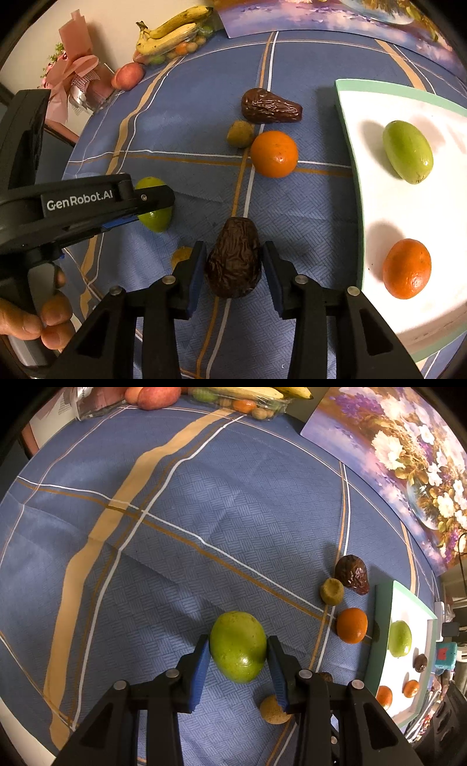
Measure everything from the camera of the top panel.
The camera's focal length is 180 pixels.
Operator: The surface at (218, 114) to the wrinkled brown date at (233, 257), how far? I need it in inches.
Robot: About 5.8 inches.
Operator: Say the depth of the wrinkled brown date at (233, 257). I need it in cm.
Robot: About 10.1 centimetres.
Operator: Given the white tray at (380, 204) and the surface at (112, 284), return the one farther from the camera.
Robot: The surface at (112, 284).
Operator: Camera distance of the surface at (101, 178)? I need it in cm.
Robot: About 6.9 centimetres.
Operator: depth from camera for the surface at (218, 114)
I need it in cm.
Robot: About 17.5 centimetres.
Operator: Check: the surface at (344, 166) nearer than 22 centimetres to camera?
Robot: Yes.
